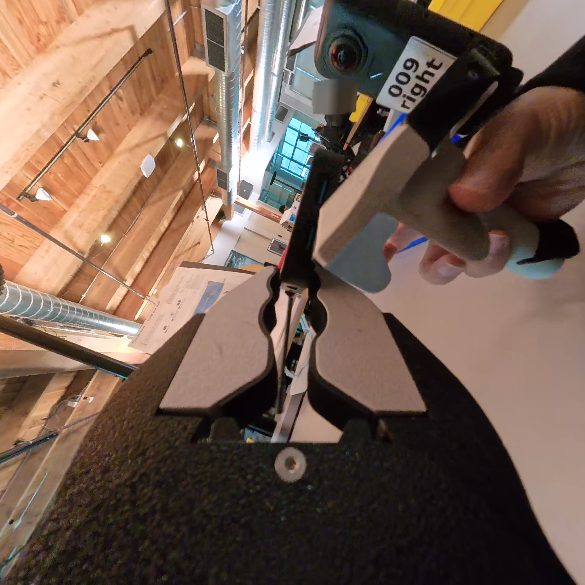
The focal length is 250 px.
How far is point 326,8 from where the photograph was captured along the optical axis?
139mm

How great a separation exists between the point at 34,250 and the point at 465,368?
4.088 metres

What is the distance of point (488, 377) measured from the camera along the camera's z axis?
20.6cm

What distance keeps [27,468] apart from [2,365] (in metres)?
3.555

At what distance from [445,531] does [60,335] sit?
13.630 feet

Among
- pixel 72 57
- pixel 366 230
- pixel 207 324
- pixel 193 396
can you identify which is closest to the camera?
pixel 193 396

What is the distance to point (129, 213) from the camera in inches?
165.02

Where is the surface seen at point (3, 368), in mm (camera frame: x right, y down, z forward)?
(-2647, 695, 2352)

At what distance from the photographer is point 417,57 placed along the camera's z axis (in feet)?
0.473

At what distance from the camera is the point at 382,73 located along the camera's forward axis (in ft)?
0.515

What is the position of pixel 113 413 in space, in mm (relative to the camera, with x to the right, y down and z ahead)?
(-43, 29, 62)

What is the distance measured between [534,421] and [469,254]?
14.9cm

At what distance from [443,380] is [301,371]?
0.675m

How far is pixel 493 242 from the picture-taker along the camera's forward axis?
0.126 metres

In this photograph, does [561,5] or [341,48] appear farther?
[561,5]

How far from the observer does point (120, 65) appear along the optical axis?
9.465 ft

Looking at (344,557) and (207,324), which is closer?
(344,557)

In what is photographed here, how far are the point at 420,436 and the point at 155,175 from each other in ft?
17.780

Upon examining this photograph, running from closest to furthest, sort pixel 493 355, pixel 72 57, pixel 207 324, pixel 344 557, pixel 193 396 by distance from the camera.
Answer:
pixel 344 557 < pixel 193 396 < pixel 207 324 < pixel 493 355 < pixel 72 57

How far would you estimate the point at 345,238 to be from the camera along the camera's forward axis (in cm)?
8.7

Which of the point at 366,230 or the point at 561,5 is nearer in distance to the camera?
the point at 366,230

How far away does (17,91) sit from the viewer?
203.9 cm

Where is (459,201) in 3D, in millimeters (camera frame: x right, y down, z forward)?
(66, -36, 100)
